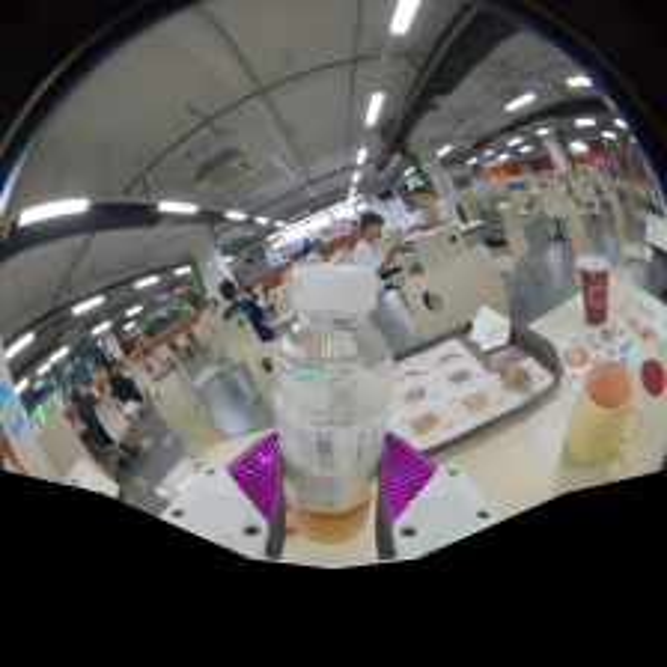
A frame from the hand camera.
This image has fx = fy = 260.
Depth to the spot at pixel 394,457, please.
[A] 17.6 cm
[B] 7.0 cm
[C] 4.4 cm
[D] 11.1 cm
D

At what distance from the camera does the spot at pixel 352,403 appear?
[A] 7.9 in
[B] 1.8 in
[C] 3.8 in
C

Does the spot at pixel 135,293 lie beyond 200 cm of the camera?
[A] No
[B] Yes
B

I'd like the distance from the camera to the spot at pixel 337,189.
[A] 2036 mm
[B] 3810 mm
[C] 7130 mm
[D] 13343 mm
C

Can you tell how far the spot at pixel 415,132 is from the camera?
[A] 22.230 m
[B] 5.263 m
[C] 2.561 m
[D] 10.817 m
B

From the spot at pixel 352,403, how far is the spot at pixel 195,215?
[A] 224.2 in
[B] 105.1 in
A

